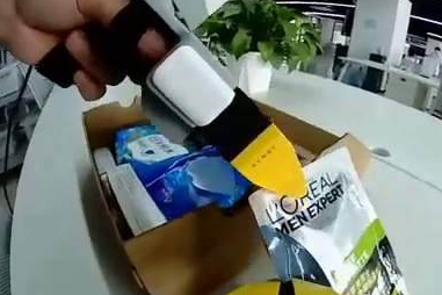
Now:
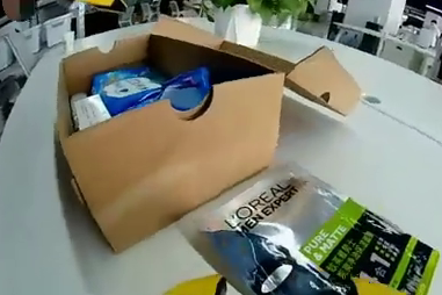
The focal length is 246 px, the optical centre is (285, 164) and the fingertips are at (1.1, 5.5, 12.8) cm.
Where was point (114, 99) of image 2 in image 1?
[143, 165]
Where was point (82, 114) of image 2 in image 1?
[119, 188]
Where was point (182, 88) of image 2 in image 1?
[208, 157]
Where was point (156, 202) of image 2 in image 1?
[201, 278]
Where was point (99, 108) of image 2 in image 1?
[135, 184]
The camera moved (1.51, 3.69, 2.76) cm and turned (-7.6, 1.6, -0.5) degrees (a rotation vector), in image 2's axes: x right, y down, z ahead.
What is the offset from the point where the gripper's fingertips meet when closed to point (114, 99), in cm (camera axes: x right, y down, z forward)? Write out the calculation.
In image 1: (143, 165)
Lens distortion: too large to triangulate
Depth by eye ≈ 21.9 cm
Right of the camera ≈ -19.2 cm
Down from the camera ≈ -7.3 cm
From the fingertips = (right, down, depth) − fingertips = (-19.2, -7.3, 21.9) − (1.1, 5.5, 12.8) = (-20.3, -12.8, 9.1) cm
Between the fingers? no
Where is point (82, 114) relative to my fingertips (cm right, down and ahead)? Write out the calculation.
In image 1: (119, 188)
Lens distortion: too large to triangulate
Depth by eye ≈ 14.3 cm
Right of the camera ≈ -16.2 cm
Down from the camera ≈ -4.0 cm
From the fingertips = (right, down, depth) − fingertips = (-16.2, -4.0, 14.3) − (1.1, 5.5, 12.8) = (-17.3, -9.5, 1.5) cm
Between the fingers? no
